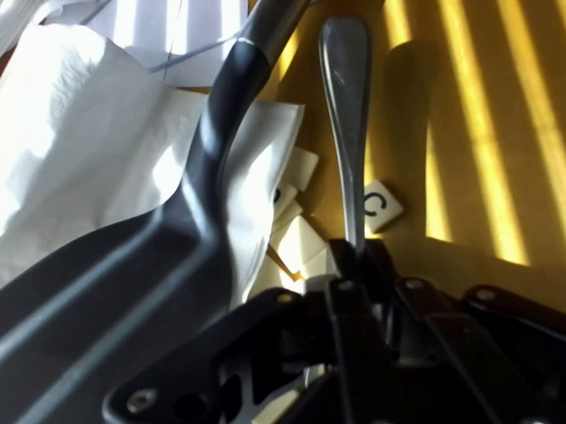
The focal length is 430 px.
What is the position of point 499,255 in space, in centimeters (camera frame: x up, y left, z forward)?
(-1.8, -9.0, 18.1)

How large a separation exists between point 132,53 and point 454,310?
20.1cm

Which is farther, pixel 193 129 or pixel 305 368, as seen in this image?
pixel 193 129

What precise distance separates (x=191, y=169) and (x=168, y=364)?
0.341ft

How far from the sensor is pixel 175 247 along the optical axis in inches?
7.04

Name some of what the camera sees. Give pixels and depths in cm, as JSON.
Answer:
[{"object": "black spatula", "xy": [197, 206], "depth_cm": 18.3}, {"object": "silver spoon", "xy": [346, 83], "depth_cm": 15.2}]

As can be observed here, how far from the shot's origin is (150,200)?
0.197m

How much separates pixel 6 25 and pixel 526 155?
0.261 metres

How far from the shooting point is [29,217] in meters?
0.176

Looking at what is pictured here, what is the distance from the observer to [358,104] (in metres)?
0.152

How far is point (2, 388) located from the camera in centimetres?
13.7

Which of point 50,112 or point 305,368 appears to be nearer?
point 305,368

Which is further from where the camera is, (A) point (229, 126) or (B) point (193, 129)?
(B) point (193, 129)

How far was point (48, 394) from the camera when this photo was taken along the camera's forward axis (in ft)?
0.449

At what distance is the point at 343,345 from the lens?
9.3cm

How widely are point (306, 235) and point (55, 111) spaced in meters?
0.116

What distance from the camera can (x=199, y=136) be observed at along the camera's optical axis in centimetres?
18.1

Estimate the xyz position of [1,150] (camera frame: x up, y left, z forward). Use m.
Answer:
(0.025, 0.116, 0.178)
